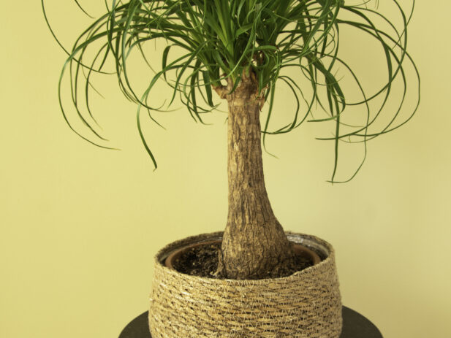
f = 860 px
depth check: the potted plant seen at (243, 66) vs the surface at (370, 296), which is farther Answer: the surface at (370, 296)
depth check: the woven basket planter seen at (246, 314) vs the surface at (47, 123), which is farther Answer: the surface at (47, 123)
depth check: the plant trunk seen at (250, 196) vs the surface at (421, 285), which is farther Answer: the surface at (421, 285)
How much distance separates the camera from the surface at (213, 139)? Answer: 131.7 centimetres
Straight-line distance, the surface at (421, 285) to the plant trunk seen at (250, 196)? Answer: 46.6 centimetres
